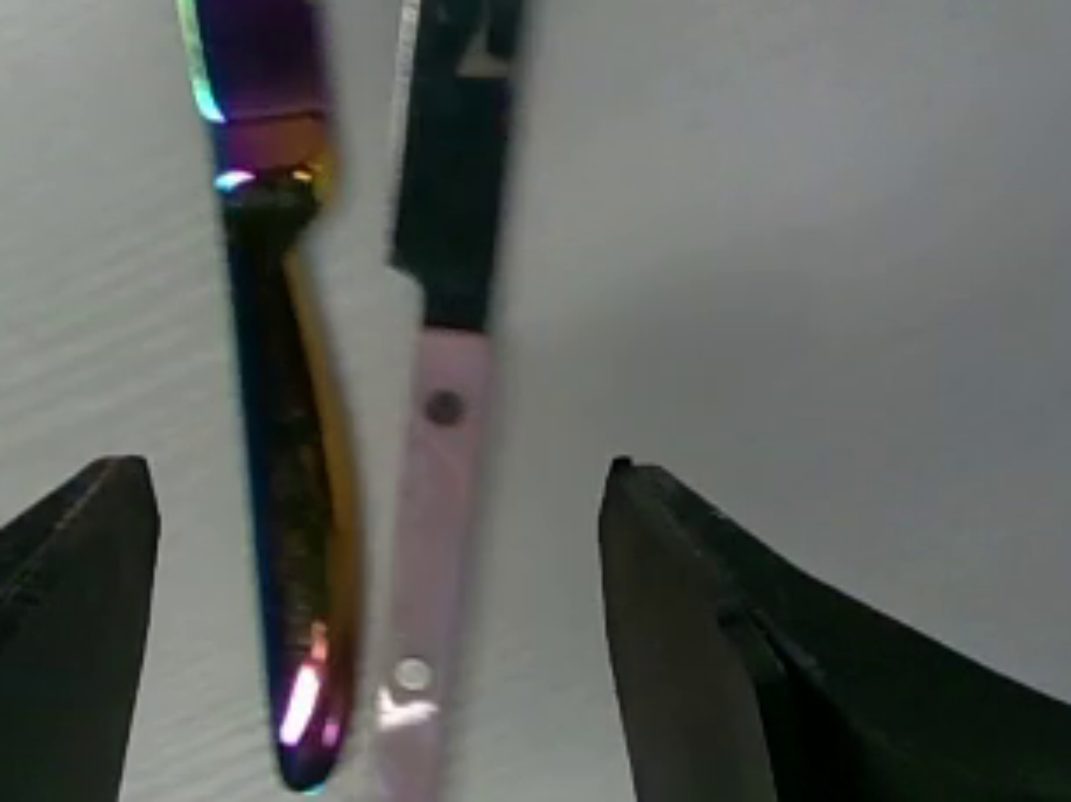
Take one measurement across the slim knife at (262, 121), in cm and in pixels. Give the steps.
Actual size ≈ 1.9 cm
Edge pixels: (209, 128), (327, 113)
Apparent size = √((327 − 209)² + (128 − 113)²) = 119 px
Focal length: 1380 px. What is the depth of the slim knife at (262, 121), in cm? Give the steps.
Depth = focal length × actual size / apparent size = 1380 × 1.9 / 119 = 22.0 cm
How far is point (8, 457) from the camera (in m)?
0.241
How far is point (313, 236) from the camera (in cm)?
22.6
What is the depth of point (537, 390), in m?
0.226
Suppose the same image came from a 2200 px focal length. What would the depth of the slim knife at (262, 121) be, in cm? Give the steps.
Depth = focal length × actual size / apparent size = 2200 × 1.9 / 119 = 35.1 cm
